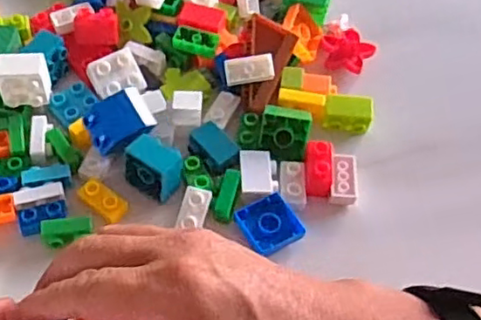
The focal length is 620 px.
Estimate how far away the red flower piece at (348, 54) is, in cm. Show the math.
Edges: (319, 51), (376, 51)
Actual size ≈ 4.2 cm
Size in pixels = 376 - 319 = 57 px
Distance = focal length · actual size / size in pixels = 620 · 4.2 / 57 = 45.7 cm
